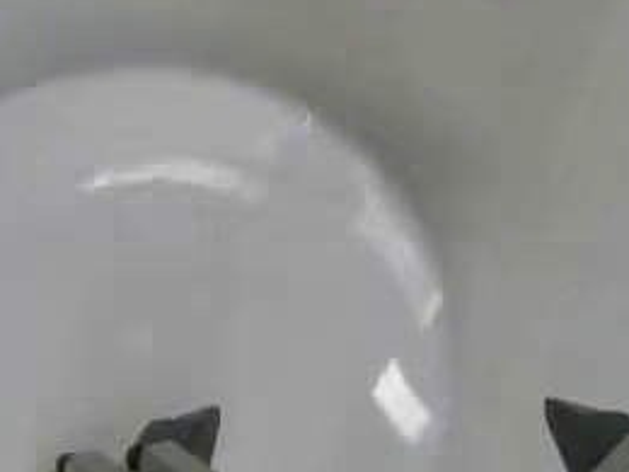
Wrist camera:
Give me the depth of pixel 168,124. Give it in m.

about 0.392 meters

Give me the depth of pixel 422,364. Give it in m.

about 0.449 meters

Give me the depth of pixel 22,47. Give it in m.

about 0.380 meters

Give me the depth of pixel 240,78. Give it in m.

about 0.411 meters

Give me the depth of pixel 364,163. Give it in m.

about 0.417 meters

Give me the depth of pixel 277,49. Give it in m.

about 0.417 meters

